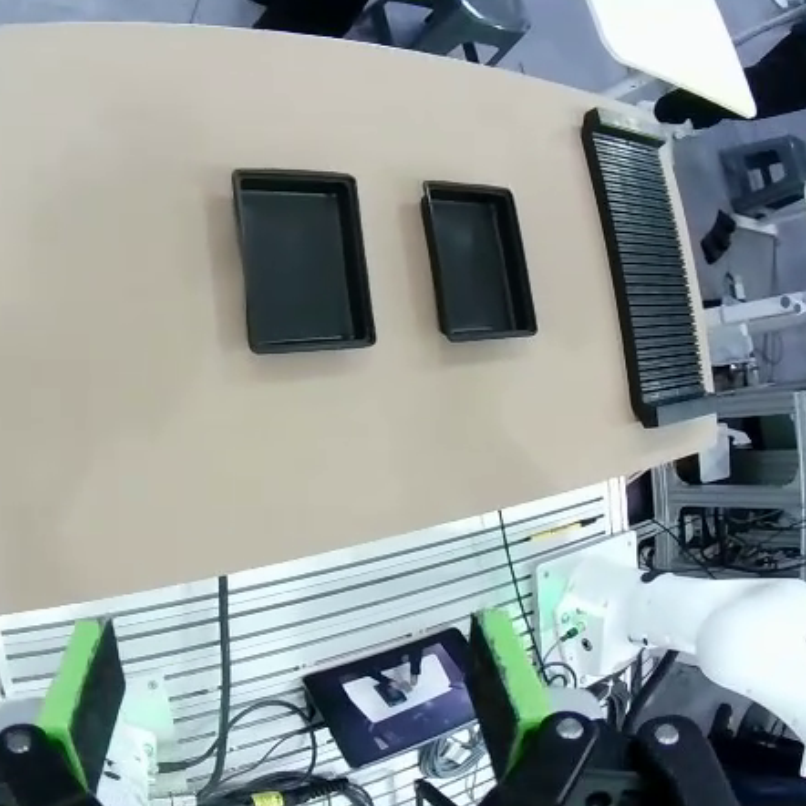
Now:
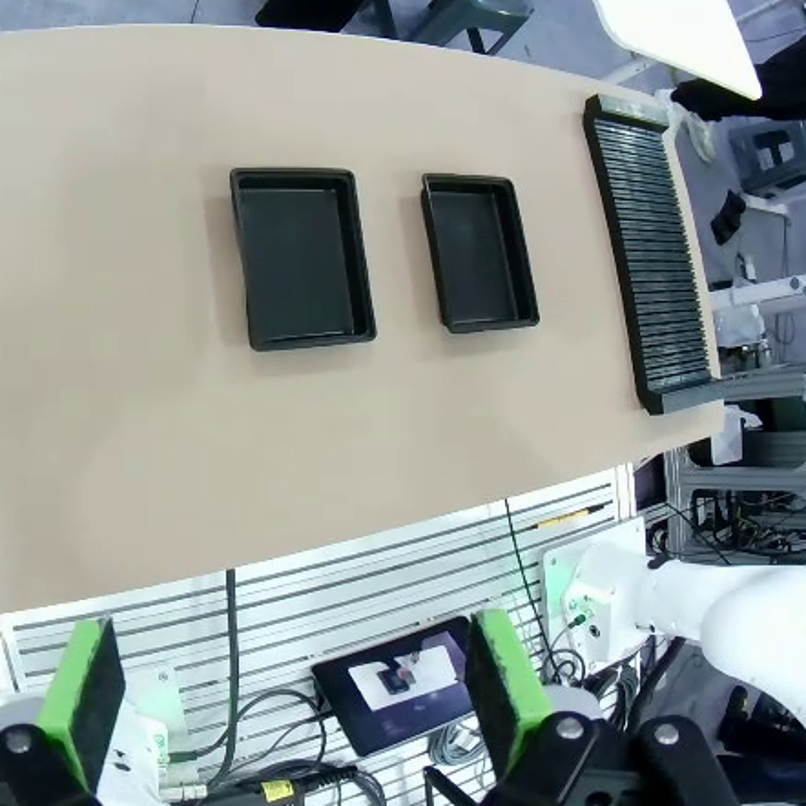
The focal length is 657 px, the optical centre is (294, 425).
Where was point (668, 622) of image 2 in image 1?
[661, 635]
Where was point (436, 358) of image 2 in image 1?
[435, 366]
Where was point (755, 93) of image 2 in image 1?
[750, 112]
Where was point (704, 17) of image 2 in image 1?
[701, 35]
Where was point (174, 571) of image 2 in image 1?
[167, 576]
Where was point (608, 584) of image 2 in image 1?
[600, 597]
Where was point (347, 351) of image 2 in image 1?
[346, 356]
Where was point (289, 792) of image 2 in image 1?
[279, 804]
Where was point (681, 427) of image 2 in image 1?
[674, 441]
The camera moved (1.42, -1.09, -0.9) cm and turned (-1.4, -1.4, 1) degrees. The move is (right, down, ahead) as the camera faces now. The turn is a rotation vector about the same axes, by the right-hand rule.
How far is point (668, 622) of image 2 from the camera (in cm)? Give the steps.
Match in image 1: (661, 635)
Lens distortion: too large to triangulate
Depth by eye ≈ 80.9 cm
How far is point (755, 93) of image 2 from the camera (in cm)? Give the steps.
Match in image 1: (750, 112)
Lens distortion: too large to triangulate
Depth by eye ≈ 111.1 cm
